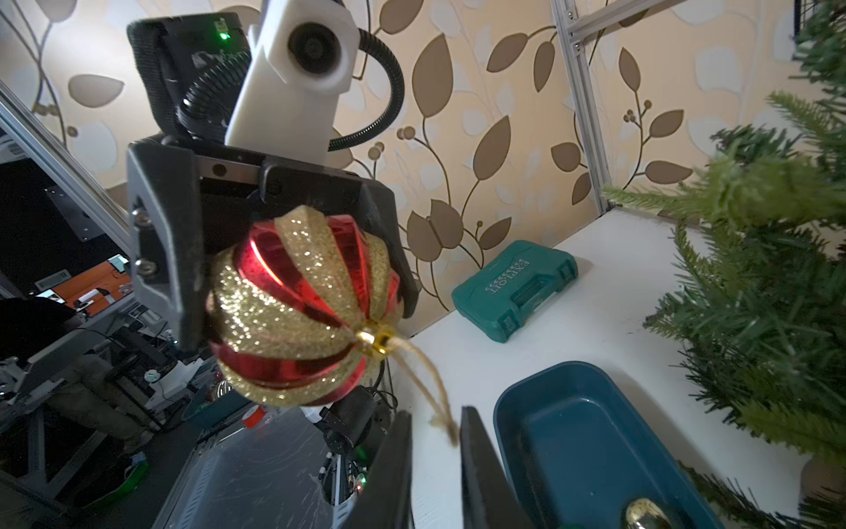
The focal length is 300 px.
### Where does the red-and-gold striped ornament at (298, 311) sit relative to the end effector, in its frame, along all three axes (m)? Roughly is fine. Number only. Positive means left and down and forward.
+0.04, -0.03, +0.01

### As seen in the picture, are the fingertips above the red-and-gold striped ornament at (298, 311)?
no

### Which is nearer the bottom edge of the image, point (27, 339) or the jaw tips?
the jaw tips

